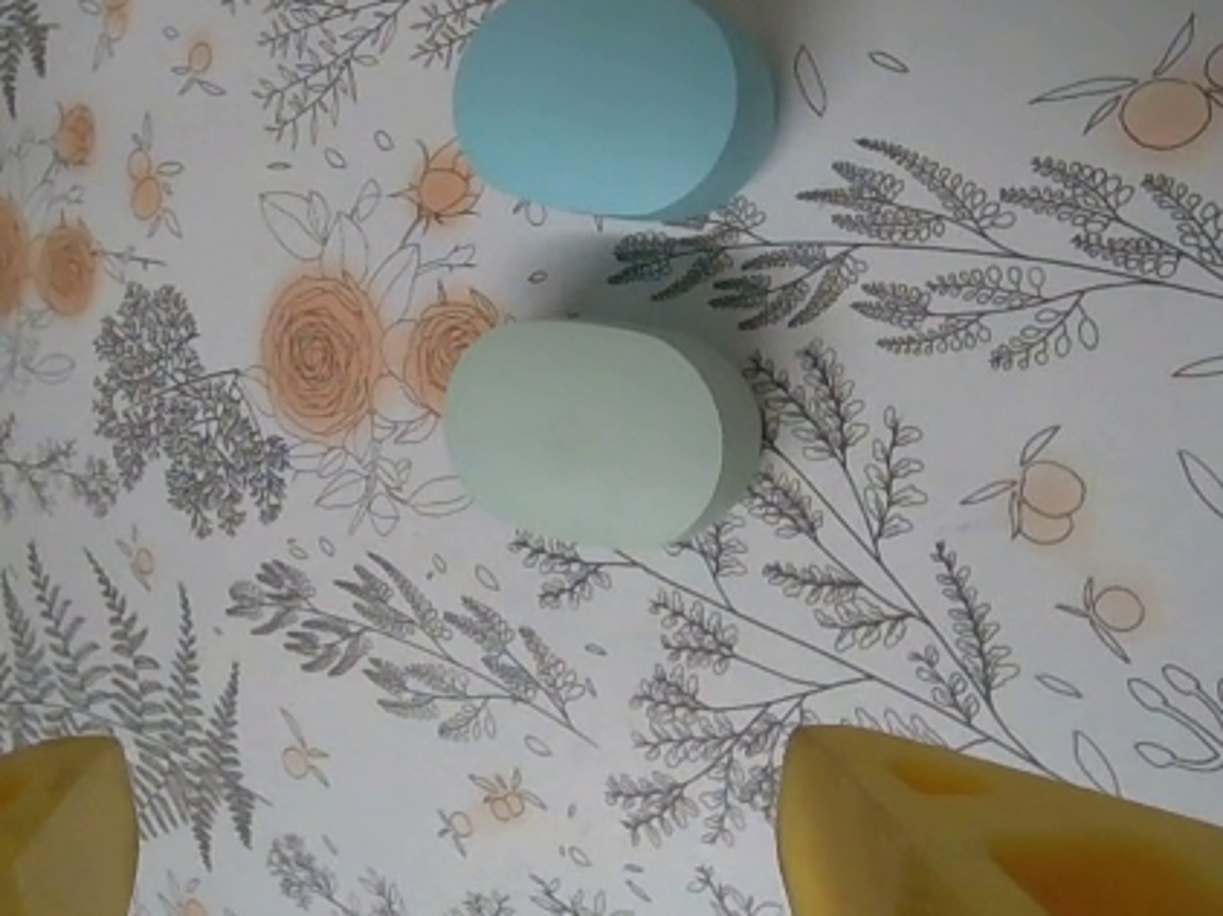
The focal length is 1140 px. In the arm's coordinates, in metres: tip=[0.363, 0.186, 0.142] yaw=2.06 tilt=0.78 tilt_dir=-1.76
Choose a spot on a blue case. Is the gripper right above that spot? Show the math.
Blue case: at (612, 100)
Spot straight below the gripper: (905, 563)
Offset right in the image ~ -0.040 m
Offset up in the image ~ 0.081 m
Image right, in the arm's axes = (cos(yaw), sin(yaw)) = (cos(2.06), sin(2.06)) = (-0.470, 0.883)
Image up, in the arm's axes = (-sin(yaw), cos(yaw)) = (-0.883, -0.470)
Move = offset right * image right + offset up * image up = -0.040 * (-0.470, 0.883) + 0.081 * (-0.883, -0.470) = (-0.053, -0.073) m
Target = tip + move = (0.363, 0.186) + (-0.053, -0.073) = (0.310, 0.113) m
Length of the move = sqrt((-0.053)**2 + (-0.073)**2) = 0.090 m
Lined up (within 0.02 m)? 0.090 >= 0.02, so no
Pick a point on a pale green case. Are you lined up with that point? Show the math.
Pale green case: at (601, 433)
Spot straight below the gripper: (905, 563)
Offset right in the image ~ -0.045 m
Offset up in the image ~ 0.023 m
Image right, in the arm's axes = (cos(yaw), sin(yaw)) = (cos(2.06), sin(2.06)) = (-0.470, 0.883)
Image up, in the arm's axes = (-sin(yaw), cos(yaw)) = (-0.883, -0.470)
Move = offset right * image right + offset up * image up = -0.045 * (-0.470, 0.883) + 0.023 * (-0.883, -0.470) = (0.001, -0.051) m
Target = tip + move = (0.363, 0.186) + (0.001, -0.051) = (0.364, 0.135) m
Length of the move = sqrt(0.001**2 + (-0.051)**2) = 0.051 m
Lined up (within 0.02 m)? 0.051 >= 0.02, so no
